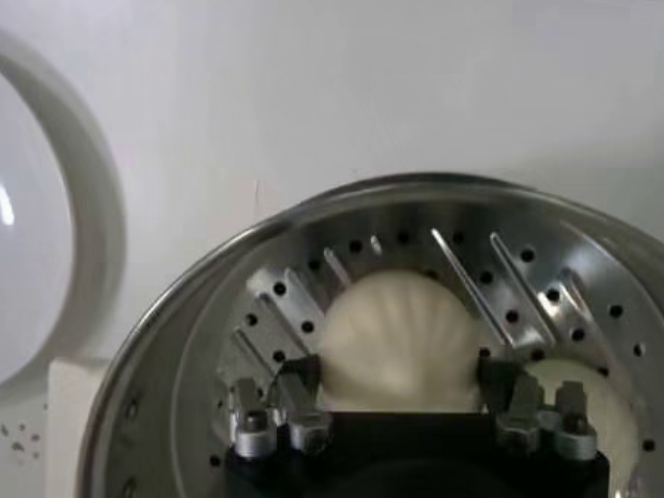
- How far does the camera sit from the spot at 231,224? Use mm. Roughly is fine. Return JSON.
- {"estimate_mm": 407}
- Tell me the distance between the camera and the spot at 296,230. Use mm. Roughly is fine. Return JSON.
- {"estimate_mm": 244}
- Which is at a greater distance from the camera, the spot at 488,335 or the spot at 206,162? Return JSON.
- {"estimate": "spot at 206,162"}
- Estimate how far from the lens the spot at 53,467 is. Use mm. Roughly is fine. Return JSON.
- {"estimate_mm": 242}
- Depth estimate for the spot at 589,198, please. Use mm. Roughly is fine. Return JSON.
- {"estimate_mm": 370}
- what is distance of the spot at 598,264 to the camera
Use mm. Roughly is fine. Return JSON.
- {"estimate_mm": 230}
